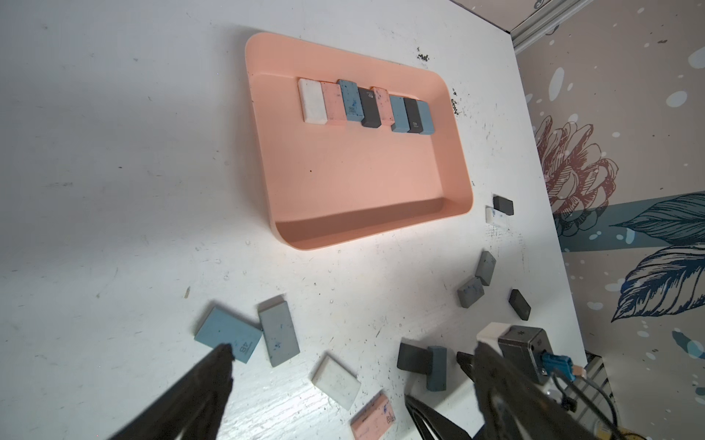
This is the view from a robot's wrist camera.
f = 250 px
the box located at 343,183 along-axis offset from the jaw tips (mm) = 204
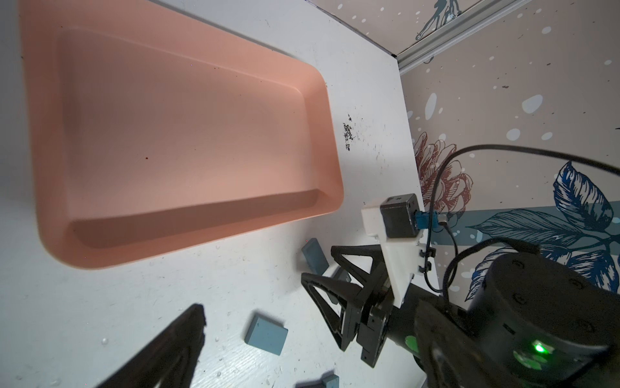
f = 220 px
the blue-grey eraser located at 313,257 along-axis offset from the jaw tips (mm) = 162
